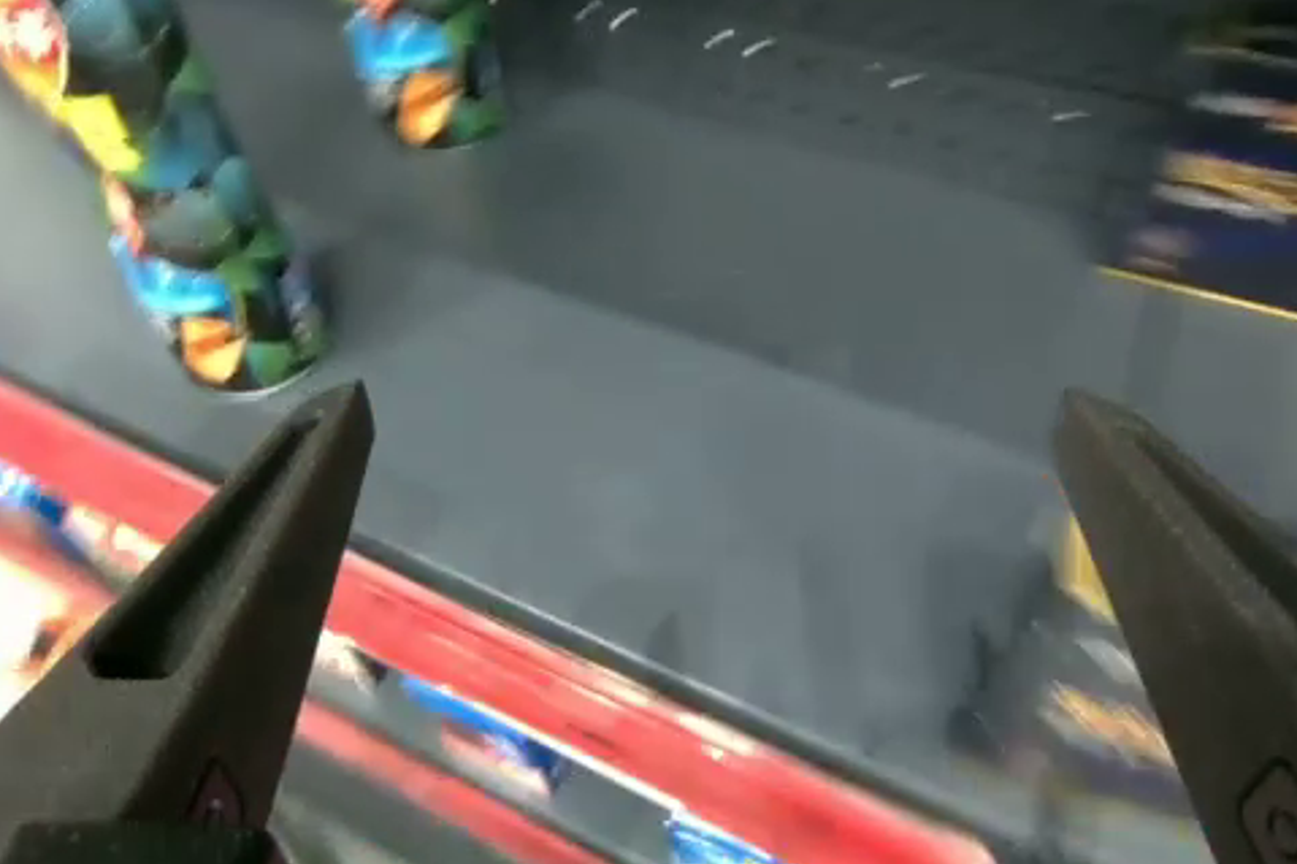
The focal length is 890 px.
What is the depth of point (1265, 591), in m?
0.086
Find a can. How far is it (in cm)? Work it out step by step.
Location: (421, 44)
Edges: (354, 57), (487, 34)
Size in pixels = sqrt((487 - 354)^2 + (57 - 34)^2) = 135 px
Physical size: about 6.5 cm
Distance from the camera = focal length * physical size / size in pixels = 890 * 6.5 / 135 = 42.9 cm
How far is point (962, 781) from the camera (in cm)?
26.7
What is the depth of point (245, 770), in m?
0.083
